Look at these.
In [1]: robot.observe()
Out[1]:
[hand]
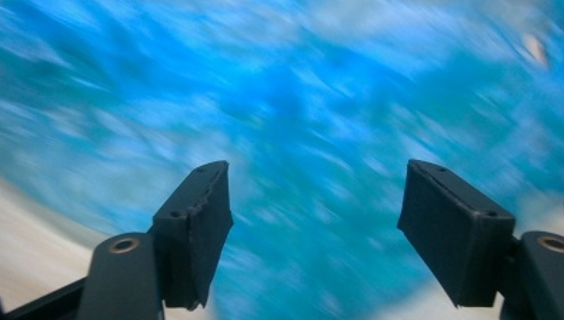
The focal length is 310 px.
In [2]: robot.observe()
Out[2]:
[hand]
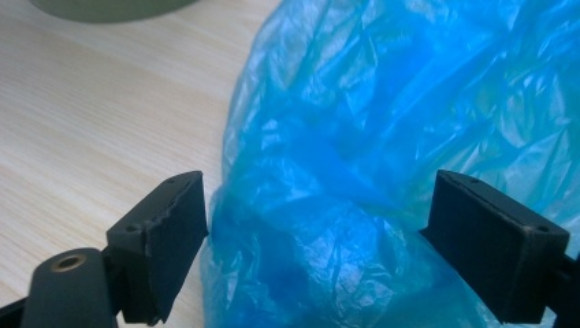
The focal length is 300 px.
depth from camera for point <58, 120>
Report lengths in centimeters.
16.1 centimeters
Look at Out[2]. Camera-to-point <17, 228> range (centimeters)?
13.2 centimeters
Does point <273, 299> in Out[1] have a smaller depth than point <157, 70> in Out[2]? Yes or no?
yes
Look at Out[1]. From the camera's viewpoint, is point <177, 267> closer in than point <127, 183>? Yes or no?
yes
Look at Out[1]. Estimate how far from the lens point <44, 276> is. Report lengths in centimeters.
14.6 centimeters
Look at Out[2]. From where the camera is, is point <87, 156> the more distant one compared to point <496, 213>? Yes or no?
yes
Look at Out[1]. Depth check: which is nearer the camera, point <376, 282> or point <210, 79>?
point <376, 282>
